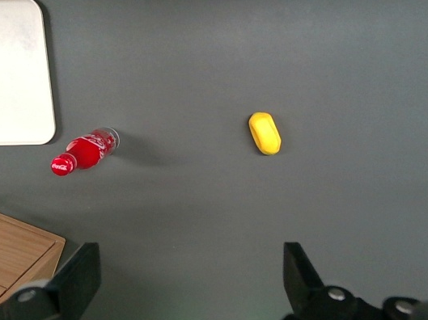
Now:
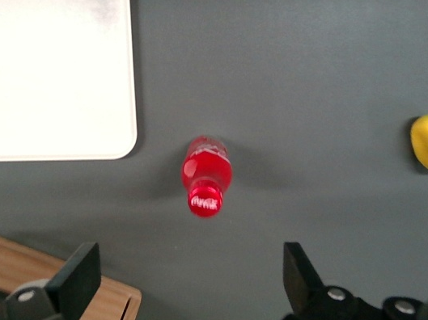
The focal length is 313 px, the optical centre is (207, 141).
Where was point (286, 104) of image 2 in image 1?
[159, 105]
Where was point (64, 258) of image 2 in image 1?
[10, 215]
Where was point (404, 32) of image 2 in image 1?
[241, 54]
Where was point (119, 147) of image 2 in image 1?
[42, 136]
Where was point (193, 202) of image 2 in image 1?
[53, 166]
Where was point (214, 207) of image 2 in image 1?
[65, 169]
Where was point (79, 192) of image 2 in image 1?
[19, 168]
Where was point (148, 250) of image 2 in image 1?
[69, 209]
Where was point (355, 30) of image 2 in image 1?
[205, 53]
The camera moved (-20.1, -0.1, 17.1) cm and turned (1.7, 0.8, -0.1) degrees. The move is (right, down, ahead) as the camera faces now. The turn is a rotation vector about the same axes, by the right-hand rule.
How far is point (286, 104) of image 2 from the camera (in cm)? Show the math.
Same point in image 1: (159, 105)
Lens distortion: small
With the camera's turn undone = (159, 105) rotated by (-1.7, -0.8, 0.1) degrees = (155, 114)
Disparity in x = 155 − 286 = -131 px
Pixels from centre = 155 − 207 = -52 px
Depth = (focal length × move right − pixels from centre × move ahead) ÷ disparity = (313 × (-20.1) − (-52) × 17.1) ÷ (-131) = (-6291.3 − (-889.2)) ÷ (-131) = -5402.1 ÷ (-131) = 41.2 cm
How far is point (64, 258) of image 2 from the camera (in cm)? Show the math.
Same point in image 1: (10, 215)
Lens distortion: small
With the camera's turn undone = (10, 215) rotated by (-1.7, -0.8, 0.1) degrees = (2, 225)
Disparity in x = 2 − 64 = -62 px
Pixels from centre = 2 − 207 = -205 px
Depth = (focal length × move right − pixels from centre × move ahead) ÷ disparity = (313 × (-20.1) − (-205) × 17.1) ÷ (-62) = (-6291.3 − (-3505.5)) ÷ (-62) = -2785.8 ÷ (-62) = 44.9 cm
